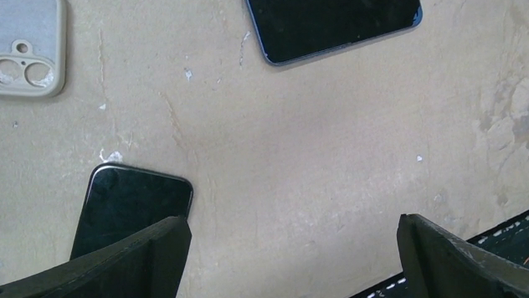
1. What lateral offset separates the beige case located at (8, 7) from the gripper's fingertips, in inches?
7.5 inches left to line up with the beige case located at (8, 7).
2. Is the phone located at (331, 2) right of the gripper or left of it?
Right, judging by the image.
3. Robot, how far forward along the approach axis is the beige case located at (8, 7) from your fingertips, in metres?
Estimated 0.149 metres.
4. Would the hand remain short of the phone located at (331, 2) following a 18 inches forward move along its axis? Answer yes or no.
No.
